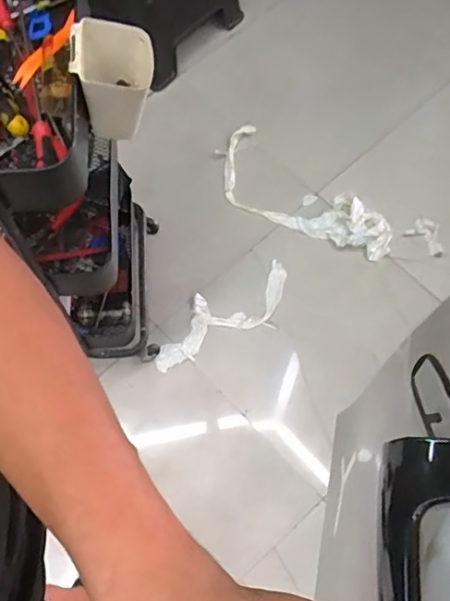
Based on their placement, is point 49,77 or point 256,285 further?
point 256,285

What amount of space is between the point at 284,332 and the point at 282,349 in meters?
0.05

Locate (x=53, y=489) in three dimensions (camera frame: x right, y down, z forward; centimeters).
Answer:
(-7.6, 8.4, 23.2)

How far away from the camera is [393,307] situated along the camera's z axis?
4.945ft

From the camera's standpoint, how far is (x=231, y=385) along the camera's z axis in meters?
1.44

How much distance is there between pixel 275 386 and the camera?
4.668ft

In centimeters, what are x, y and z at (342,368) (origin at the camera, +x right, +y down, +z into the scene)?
(30.3, 18.1, 143.9)

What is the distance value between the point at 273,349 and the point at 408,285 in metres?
0.41

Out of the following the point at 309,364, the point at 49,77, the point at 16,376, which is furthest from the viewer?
the point at 309,364

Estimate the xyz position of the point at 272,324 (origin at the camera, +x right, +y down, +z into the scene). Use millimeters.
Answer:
(126, 68, 1501)

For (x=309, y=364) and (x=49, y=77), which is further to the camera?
(x=309, y=364)

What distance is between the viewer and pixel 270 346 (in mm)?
1472

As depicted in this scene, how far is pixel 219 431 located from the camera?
145.5 centimetres

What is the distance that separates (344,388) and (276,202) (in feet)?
2.15

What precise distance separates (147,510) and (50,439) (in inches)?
2.14

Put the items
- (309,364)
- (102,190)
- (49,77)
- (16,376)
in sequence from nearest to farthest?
(16,376) < (49,77) < (102,190) < (309,364)

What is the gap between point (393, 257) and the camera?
61.80 inches

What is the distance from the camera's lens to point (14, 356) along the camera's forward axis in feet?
0.84

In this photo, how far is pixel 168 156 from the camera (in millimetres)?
1735

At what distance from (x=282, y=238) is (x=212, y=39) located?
31.31 inches

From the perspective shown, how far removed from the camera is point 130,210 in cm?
146.1

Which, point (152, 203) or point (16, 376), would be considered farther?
point (152, 203)
